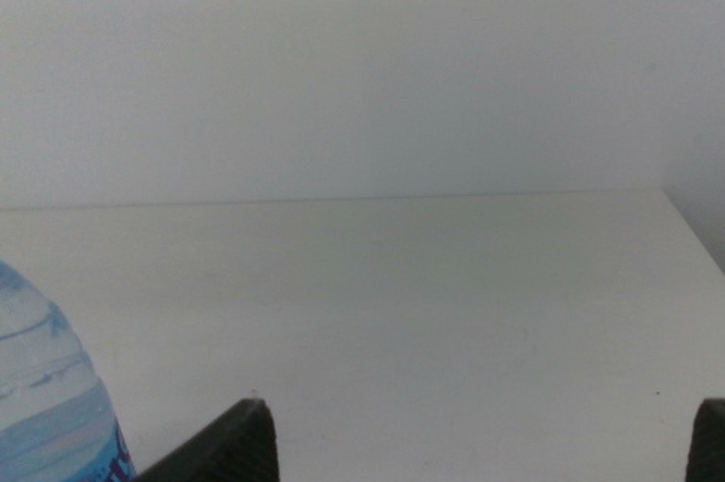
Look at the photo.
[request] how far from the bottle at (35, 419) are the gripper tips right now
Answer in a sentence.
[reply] The gap between the jaw tips and the bottle at (35, 419) is about 0.196 m.
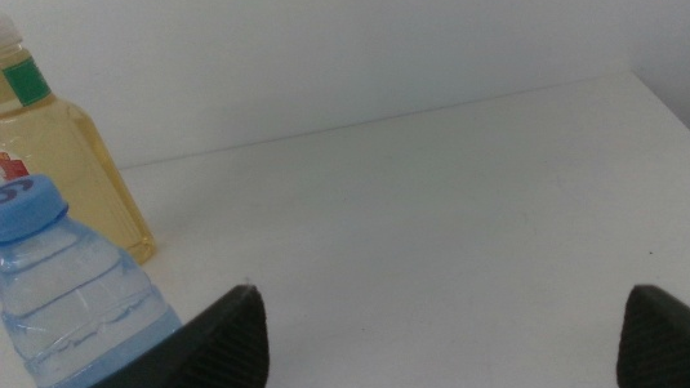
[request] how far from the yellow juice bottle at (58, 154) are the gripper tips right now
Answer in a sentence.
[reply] The gap between the jaw tips and the yellow juice bottle at (58, 154) is about 0.392 m.
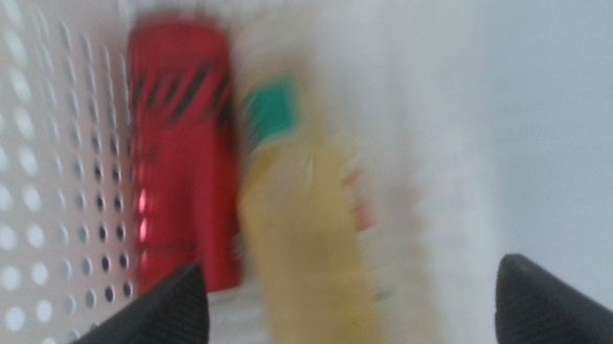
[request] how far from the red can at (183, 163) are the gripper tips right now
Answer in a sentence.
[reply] The gap between the jaw tips and the red can at (183, 163) is about 0.163 m.
